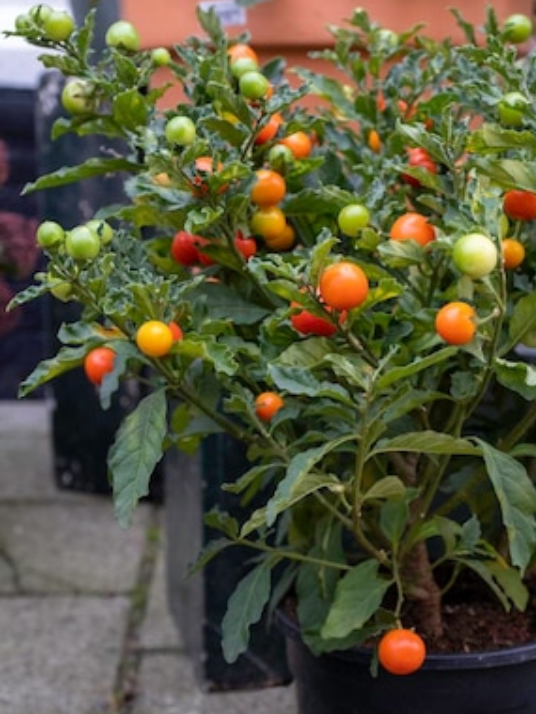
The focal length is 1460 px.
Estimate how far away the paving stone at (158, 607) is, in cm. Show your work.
Endpoints: (160, 545), (178, 646)
Actual size: about 17.4 cm
Size in the image = sqrt((178 - 160)^2 + (646 - 545)^2) = 103 px
Distance = focal length * actual size / size in the image = 1460 * 17.4 / 103 = 246.6 cm
